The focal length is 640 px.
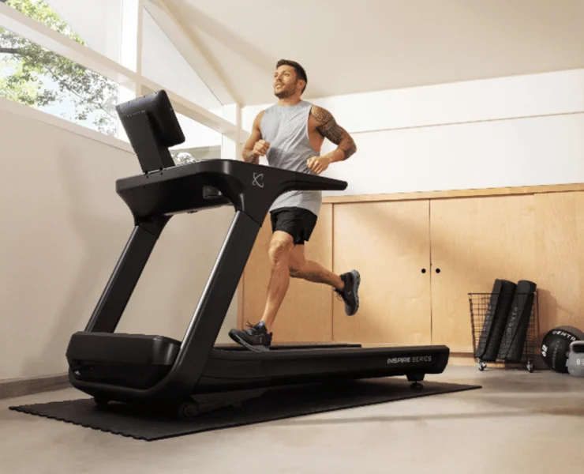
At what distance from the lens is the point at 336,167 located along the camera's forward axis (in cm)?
542

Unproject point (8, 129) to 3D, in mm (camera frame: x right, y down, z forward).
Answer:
(-1394, -526, 3131)

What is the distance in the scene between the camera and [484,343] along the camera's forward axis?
453 cm

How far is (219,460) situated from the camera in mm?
1718

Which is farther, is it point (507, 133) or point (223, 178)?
point (507, 133)

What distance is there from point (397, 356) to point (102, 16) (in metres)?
3.08

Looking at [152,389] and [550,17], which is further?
[550,17]

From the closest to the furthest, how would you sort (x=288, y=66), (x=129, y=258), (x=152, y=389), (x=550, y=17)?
(x=152, y=389)
(x=129, y=258)
(x=288, y=66)
(x=550, y=17)

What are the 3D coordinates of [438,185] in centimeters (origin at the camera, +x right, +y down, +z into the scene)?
(117, -41, 511)

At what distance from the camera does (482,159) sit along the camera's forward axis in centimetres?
501

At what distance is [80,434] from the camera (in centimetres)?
207

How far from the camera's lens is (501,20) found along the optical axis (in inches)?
176

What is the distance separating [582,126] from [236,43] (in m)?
2.74

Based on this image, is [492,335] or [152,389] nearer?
[152,389]

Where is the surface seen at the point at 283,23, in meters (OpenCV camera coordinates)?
(-0.06, -1.63, 4.86)

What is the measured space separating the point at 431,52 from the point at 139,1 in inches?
86.7

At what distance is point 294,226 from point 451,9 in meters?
2.21

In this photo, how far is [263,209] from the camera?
8.12 feet

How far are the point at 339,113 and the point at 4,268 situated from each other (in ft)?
10.6

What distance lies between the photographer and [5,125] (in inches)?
122

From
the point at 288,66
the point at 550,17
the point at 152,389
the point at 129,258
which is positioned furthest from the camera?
the point at 550,17

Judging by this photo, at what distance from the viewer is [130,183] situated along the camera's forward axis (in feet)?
8.91

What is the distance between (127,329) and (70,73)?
1.84 m
